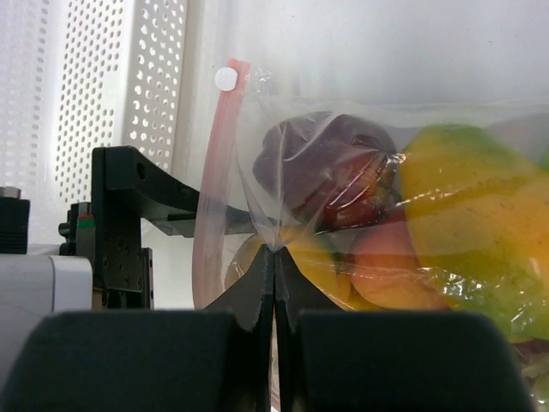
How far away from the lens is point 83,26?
1.237 ft

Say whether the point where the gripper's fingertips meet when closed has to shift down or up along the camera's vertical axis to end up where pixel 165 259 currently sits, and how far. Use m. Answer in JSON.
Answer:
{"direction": "down", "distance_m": 0.030}

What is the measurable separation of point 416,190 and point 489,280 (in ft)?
0.168

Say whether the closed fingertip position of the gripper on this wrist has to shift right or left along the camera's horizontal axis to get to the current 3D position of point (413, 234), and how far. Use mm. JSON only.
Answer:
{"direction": "right", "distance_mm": 68}

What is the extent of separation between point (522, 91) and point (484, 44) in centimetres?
4.1

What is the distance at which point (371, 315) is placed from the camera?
0.111 ft

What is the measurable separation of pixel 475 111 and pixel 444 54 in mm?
46

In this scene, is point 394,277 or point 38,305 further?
point 394,277

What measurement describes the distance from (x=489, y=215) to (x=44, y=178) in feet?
1.477

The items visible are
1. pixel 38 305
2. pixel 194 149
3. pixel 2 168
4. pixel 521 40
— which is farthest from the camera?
pixel 2 168

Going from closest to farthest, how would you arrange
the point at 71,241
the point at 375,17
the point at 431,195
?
1. the point at 71,241
2. the point at 431,195
3. the point at 375,17

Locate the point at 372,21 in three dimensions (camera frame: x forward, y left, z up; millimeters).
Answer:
(254, -72, 143)

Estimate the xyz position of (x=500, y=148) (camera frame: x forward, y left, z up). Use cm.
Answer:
(16.2, -10.8, 3.0)

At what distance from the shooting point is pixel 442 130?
0.171 metres

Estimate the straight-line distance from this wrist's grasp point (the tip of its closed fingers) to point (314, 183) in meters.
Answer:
0.052

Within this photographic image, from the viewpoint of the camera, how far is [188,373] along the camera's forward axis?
30mm

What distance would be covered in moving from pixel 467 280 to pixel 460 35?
176 mm

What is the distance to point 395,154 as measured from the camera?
174mm

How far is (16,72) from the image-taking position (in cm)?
37.7

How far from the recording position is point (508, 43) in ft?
0.716

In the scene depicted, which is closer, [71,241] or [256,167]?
[71,241]

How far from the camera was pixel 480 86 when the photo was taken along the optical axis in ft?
0.736

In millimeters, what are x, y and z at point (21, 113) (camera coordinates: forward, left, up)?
(388, 299, 112)

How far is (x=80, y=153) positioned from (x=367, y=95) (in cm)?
31.5

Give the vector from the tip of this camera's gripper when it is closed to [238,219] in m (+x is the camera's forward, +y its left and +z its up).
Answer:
(0.043, 0.021, 0.014)

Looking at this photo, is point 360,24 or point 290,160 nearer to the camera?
point 290,160

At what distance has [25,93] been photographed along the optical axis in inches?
15.25
